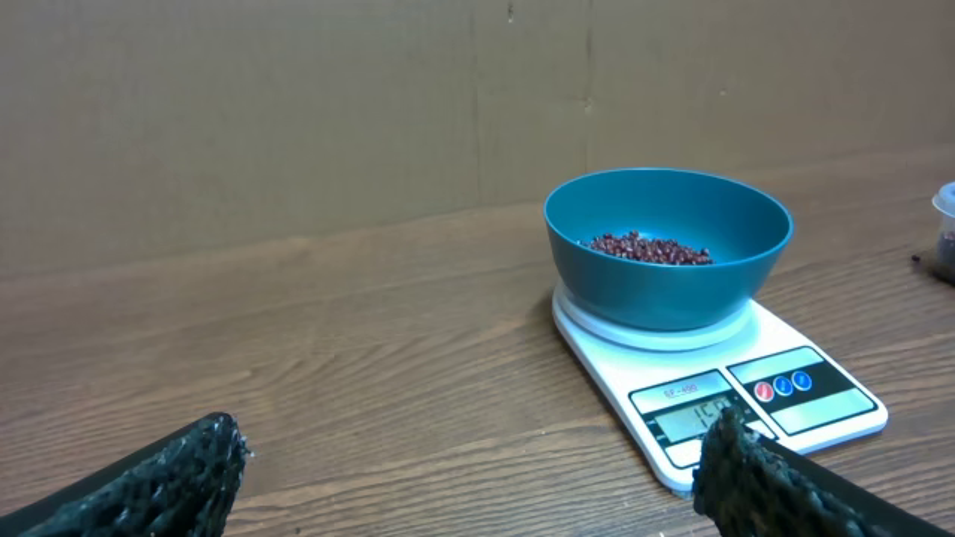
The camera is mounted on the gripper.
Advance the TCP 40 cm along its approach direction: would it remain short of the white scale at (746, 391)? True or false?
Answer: false
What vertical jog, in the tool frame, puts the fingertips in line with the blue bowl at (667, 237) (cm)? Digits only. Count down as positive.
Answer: 8.7
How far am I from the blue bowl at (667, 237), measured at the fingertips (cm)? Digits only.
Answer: 36.8
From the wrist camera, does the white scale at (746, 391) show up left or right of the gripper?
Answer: right
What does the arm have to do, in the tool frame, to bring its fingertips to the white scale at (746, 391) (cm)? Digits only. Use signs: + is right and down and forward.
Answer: (16.8, 12.9, 16.8)
